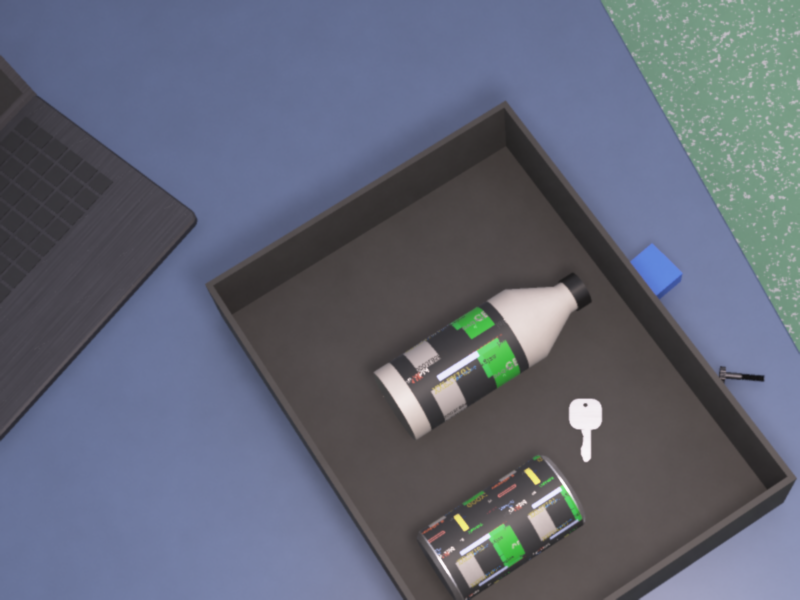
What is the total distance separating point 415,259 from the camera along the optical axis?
4.598ft

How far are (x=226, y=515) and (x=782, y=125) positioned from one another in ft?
4.325

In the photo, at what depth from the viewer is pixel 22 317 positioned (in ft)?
4.601

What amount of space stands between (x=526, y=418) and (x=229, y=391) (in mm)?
255

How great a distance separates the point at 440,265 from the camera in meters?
1.397

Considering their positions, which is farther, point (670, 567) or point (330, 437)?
point (330, 437)

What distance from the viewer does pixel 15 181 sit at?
1451 mm

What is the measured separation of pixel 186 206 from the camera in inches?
56.33

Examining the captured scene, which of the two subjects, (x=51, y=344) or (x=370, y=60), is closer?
(x=51, y=344)

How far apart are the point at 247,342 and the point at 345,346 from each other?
4.08 inches

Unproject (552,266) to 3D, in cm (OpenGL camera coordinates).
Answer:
(13.2, 2.9, -138.8)

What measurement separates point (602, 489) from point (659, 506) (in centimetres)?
4.8

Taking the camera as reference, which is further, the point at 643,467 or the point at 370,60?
the point at 370,60

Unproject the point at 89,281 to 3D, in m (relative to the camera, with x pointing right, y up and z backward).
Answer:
(-0.273, 0.016, -1.410)

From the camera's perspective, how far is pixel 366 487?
52.34 inches

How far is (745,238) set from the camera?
229.7 centimetres

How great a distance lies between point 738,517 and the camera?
1.222m
